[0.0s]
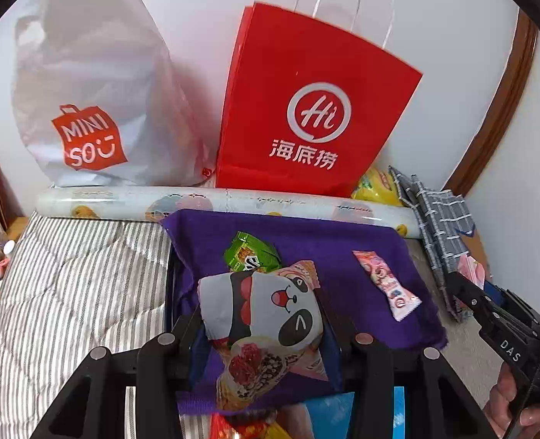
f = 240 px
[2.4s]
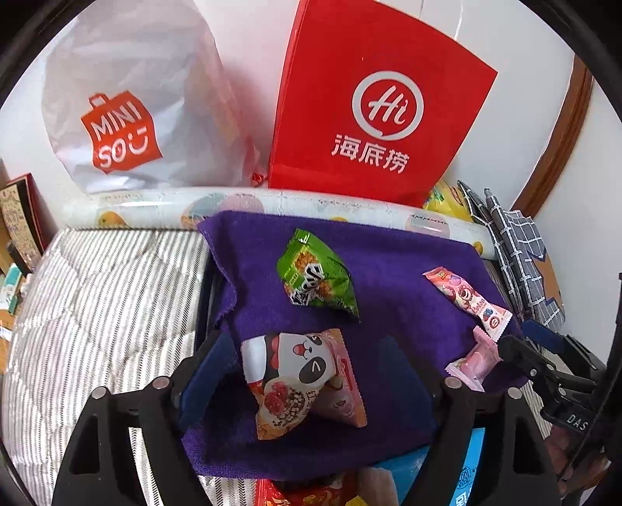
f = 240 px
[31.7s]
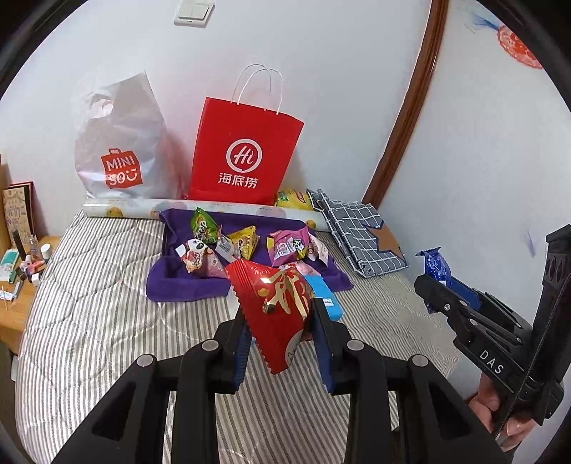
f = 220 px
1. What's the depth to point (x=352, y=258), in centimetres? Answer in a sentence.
The estimated depth of point (x=352, y=258) from the camera is 53.0 cm.
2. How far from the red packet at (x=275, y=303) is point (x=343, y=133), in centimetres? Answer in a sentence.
The estimated distance from the red packet at (x=275, y=303) to point (x=343, y=133) is 71.5 cm.
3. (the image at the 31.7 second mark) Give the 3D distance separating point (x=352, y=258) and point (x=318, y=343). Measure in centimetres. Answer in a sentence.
Point (x=352, y=258) and point (x=318, y=343) are 46.6 cm apart.
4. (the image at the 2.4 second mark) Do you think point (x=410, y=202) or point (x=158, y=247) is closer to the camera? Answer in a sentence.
Depth-wise, of point (x=410, y=202) and point (x=158, y=247), the nearer is point (x=158, y=247).
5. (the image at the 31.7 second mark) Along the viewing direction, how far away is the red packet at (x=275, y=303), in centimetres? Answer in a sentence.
Seen from the camera, the red packet at (x=275, y=303) lies at a depth of 9.7 cm.
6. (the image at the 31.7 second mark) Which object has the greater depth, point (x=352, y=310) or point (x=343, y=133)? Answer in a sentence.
Of the two, point (x=352, y=310) and point (x=343, y=133), the farther is point (x=343, y=133).
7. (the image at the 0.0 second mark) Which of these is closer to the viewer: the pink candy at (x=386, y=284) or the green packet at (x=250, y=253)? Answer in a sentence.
The pink candy at (x=386, y=284) and the green packet at (x=250, y=253) differ in depth, and the closer of them is the green packet.
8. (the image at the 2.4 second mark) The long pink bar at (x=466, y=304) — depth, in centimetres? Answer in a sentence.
The camera sees the long pink bar at (x=466, y=304) at a depth of 22.3 cm.
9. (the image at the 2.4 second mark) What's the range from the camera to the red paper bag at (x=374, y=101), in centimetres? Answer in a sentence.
The red paper bag at (x=374, y=101) is at a depth of 19.6 cm.
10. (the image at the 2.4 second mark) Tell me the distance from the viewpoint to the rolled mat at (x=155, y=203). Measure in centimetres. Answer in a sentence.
From where the picture was taken, the rolled mat at (x=155, y=203) is about 19.5 cm away.
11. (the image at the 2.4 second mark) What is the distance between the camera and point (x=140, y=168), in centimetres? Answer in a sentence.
The distance from the camera to point (x=140, y=168) is 18.2 cm.
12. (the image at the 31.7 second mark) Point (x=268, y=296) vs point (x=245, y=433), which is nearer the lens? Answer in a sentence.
Weighing point (x=268, y=296) against point (x=245, y=433) for camera distance, the nearer is point (x=268, y=296).
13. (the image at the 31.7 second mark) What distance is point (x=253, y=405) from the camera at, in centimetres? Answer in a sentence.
The scene depth at point (x=253, y=405) is 21.2 cm.
